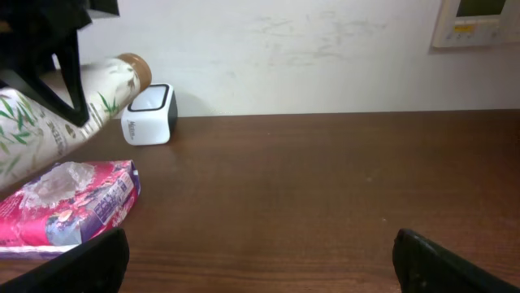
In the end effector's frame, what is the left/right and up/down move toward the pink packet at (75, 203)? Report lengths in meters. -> left by 0.203, down by 0.107
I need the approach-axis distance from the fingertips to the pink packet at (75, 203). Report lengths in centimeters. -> 16.3
